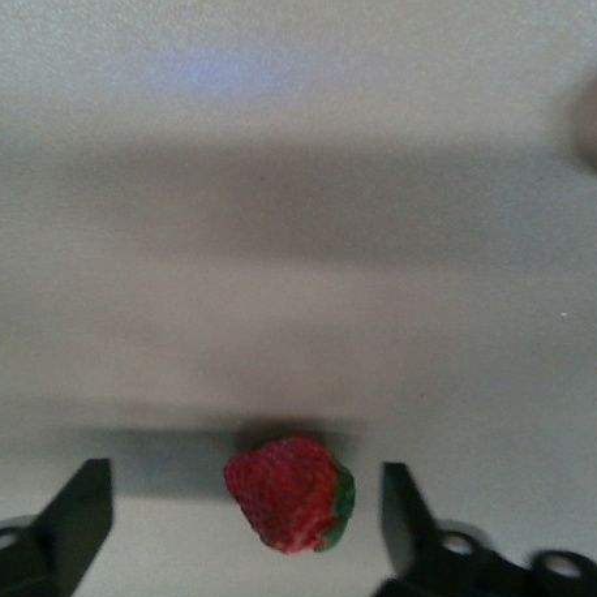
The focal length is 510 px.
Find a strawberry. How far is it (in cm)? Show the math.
Position in the image: (291, 489)
Edge pixels: (266, 445), (331, 547)
Span in pixels = sqrt((331 - 266)**2 + (547 - 445)**2) = 121 px
True span ~ 3.5 cm
Distance from the camera = focal length * true span / span in pixels = 510 * 3.5 / 121 = 14.8 cm
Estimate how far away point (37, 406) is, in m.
0.155
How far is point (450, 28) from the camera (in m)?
0.120
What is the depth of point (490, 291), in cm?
14.5
